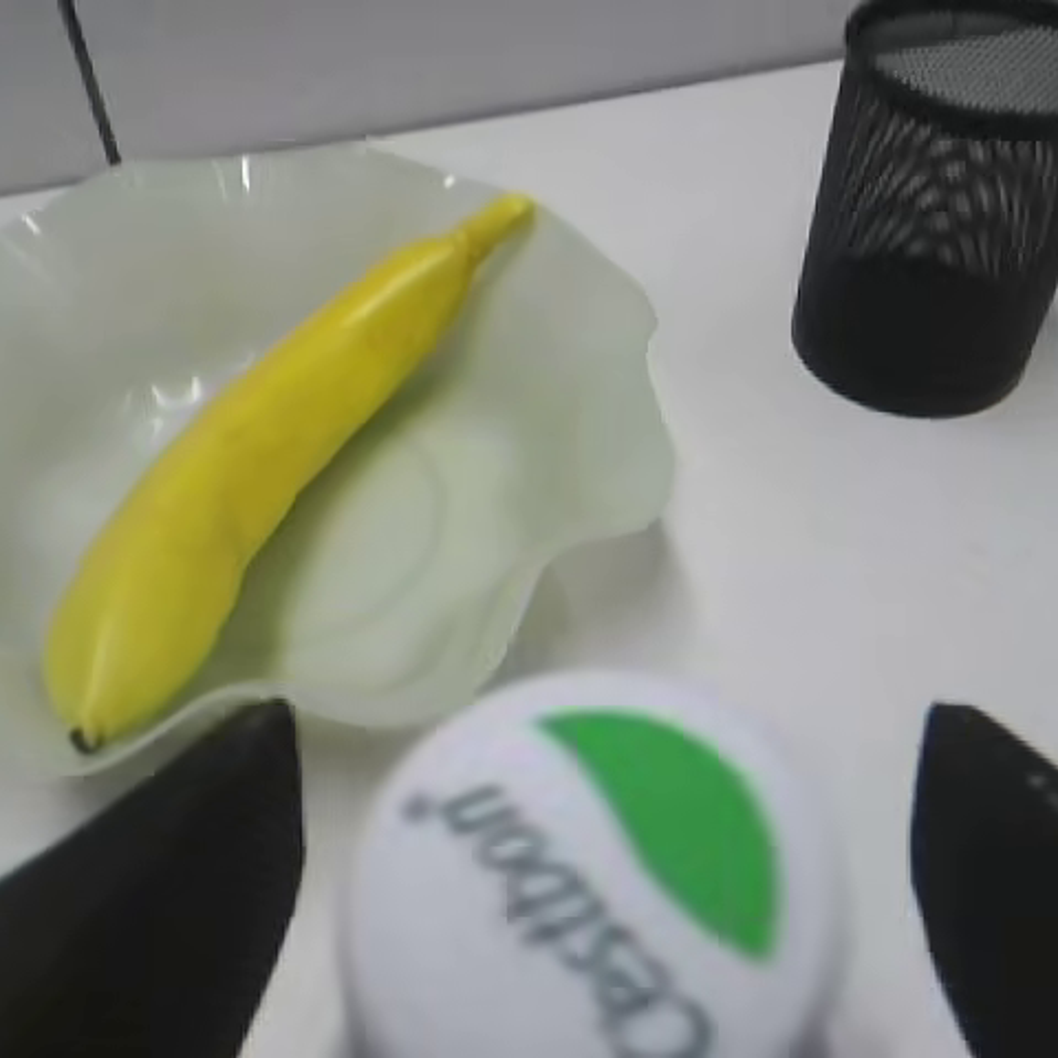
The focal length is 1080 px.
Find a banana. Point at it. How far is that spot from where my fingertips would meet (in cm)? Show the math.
Where the fingertips would meet: pixel (603, 805), depth: about 12.0 cm
Banana: pixel (247, 474), depth: about 26.7 cm
Ahead = object depth - fingertip depth = 26.7 - 12.0 = 14.7 cm
Right of the fingertips: about -8.4 cm
Down from the fingertips: about -3.8 cm
Straight-line distance = sqrt(ahead^2 + right^2 + down^2) = sqrt(14.7^2 + (-8.4)^2 + (-3.8)^2) = 17.4 cm
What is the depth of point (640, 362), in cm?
27.9
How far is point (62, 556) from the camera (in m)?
0.288
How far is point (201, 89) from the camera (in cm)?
42.4
